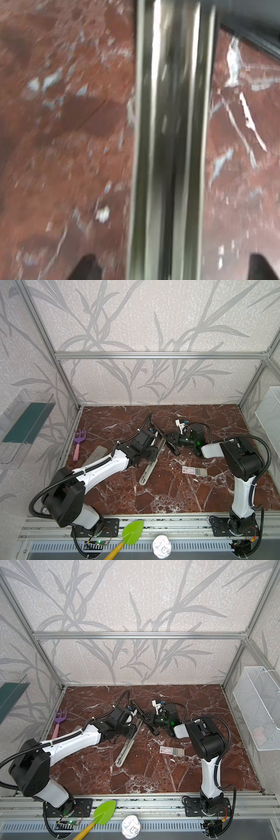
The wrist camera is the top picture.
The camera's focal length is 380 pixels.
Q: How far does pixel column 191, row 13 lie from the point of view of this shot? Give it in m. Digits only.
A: 0.104
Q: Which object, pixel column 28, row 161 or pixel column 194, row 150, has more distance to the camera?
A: pixel column 28, row 161
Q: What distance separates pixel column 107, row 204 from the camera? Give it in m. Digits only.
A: 0.211
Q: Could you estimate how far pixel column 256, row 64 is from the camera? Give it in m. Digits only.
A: 0.213
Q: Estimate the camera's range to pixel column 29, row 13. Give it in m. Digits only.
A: 0.209
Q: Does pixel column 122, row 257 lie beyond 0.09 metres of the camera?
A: yep
